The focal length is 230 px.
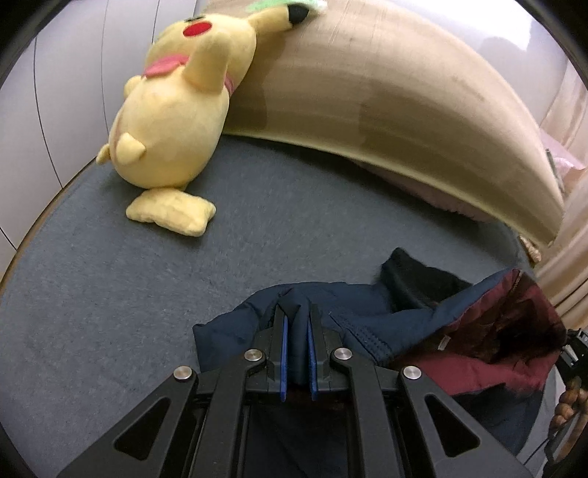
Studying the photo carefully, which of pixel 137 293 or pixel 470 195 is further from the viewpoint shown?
pixel 470 195

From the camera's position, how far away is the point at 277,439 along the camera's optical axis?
0.15 metres

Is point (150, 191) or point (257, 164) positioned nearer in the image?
point (150, 191)

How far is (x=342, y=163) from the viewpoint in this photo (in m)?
0.47

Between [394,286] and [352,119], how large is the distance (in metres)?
0.26

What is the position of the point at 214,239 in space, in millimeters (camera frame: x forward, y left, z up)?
(277, 100, 13)

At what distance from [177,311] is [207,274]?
56 mm

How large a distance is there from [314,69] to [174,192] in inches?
10.86

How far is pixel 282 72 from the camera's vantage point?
0.27m

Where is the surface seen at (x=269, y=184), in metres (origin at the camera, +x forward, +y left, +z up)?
(0.362, 0.039, 0.109)

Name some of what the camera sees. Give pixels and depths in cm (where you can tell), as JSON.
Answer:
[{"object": "grey bed", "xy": [110, 294], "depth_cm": 19.4}, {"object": "navy jacket", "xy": [349, 316]}]

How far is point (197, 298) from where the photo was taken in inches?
8.92

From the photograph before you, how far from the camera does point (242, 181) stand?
351 millimetres

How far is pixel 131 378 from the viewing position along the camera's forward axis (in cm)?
15.4

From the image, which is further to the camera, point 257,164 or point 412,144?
point 257,164

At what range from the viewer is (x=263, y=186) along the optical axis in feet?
1.17

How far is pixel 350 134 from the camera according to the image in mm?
326
